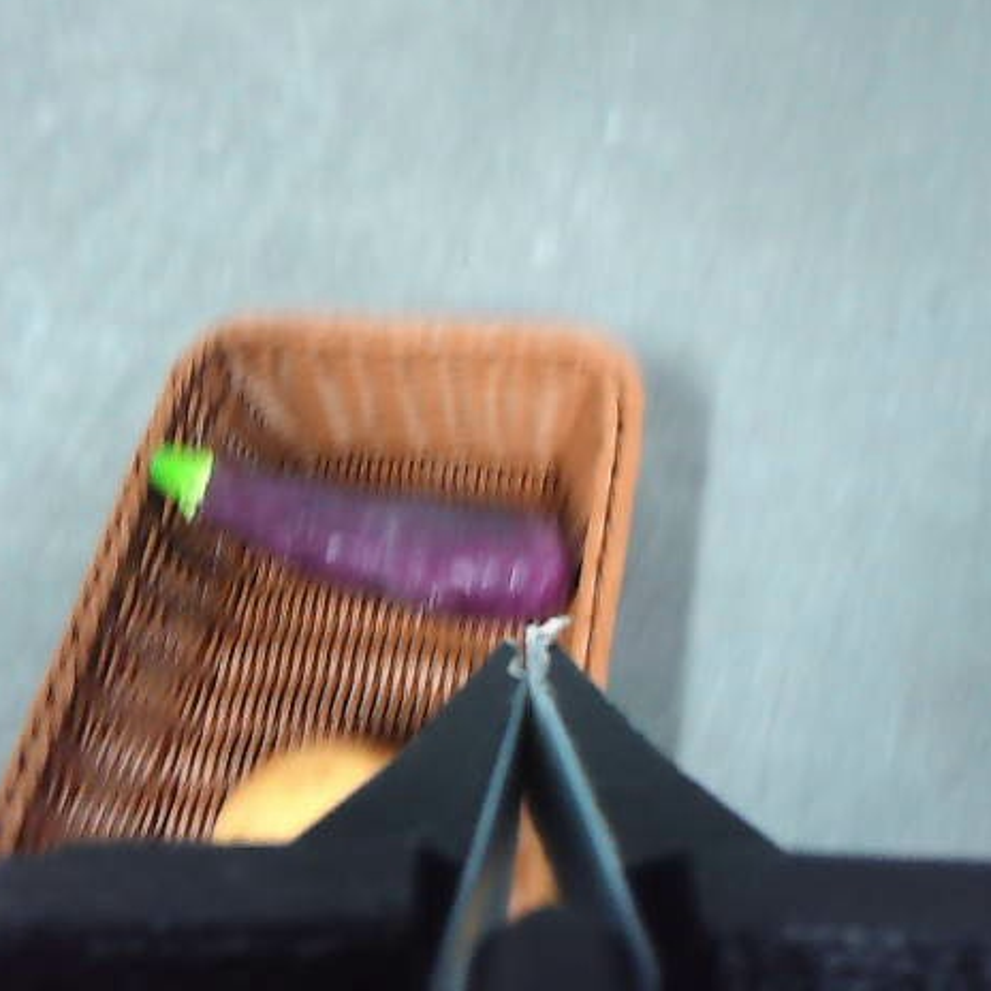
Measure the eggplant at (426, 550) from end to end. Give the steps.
Actual size ~ 15.0 cm
Edge pixels: (174, 500), (572, 579)
Size in pixels = sqrt((572 - 174)**2 + (579 - 500)**2) = 406 px
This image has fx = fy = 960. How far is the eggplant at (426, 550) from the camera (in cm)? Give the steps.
Distance = focal length * actual size / size in pixels = 960 * 15.0 / 406 = 35.5 cm
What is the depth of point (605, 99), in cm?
51.5
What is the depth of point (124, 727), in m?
0.344
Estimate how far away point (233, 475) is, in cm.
35.2
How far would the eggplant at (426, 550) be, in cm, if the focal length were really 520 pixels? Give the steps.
Distance = focal length * actual size / size in pixels = 520 * 15.0 / 406 = 19.2 cm
